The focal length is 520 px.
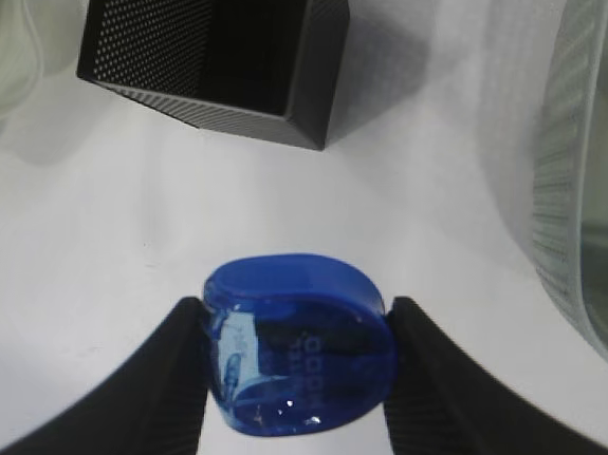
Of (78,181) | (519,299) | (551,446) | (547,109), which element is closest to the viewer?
(551,446)

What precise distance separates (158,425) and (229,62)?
217 millimetres

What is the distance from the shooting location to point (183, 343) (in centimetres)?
9.6

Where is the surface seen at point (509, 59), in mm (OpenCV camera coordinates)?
(98, -81, 248)

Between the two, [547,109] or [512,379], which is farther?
[512,379]

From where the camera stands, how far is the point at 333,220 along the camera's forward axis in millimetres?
264

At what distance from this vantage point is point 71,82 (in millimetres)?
284

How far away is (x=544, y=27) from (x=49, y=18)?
0.840 ft

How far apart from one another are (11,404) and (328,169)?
22.2cm

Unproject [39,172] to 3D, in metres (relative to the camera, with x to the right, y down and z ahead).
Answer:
(-0.148, -0.031, 0.289)

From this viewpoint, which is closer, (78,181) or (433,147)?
(433,147)

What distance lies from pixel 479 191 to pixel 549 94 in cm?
5.4

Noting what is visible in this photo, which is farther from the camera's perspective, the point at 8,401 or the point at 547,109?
the point at 8,401

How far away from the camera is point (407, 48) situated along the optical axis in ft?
0.84

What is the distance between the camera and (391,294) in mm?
262

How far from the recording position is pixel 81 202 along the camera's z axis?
28.6 centimetres

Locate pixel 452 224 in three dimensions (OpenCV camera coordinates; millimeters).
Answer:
(72, -2, 256)

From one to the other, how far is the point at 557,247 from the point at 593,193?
0.08 meters

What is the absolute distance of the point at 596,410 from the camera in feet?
0.82

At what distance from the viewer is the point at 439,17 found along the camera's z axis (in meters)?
0.25

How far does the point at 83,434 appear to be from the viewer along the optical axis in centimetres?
7.0

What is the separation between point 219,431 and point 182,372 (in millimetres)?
203

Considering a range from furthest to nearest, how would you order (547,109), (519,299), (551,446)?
1. (519,299)
2. (547,109)
3. (551,446)
